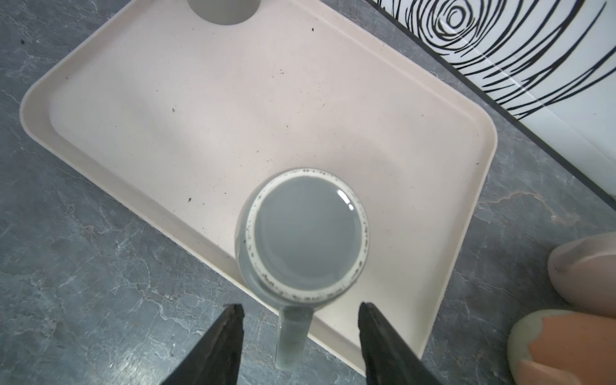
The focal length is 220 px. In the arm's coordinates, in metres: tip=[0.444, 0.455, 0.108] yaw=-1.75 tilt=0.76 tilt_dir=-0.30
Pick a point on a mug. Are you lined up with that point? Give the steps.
Mug: pixel (279, 234)
Where the gripper would land, going straight down: (298, 314)
Gap right in the picture: about -0.010 m
Gap up in the picture: about 0.031 m
Picture right, in the arm's axes = (cos(yaw), sin(yaw)) = (cos(-1.75), sin(-1.75)) = (-0.178, -0.984)
Picture up, in the arm's axes = (-sin(yaw), cos(yaw)) = (0.984, -0.178)
Move = gap right * picture right + gap up * picture up = -0.010 * (-0.178, -0.984) + 0.031 * (0.984, -0.178) = (0.032, 0.004) m
New position = tip + move = (0.444, 0.455) + (0.032, 0.004) = (0.476, 0.459) m
Length of the move = sqrt(0.032^2 + 0.004^2) = 0.032 m
Lined up (within 0.02 m)? 0.032 >= 0.02, so no
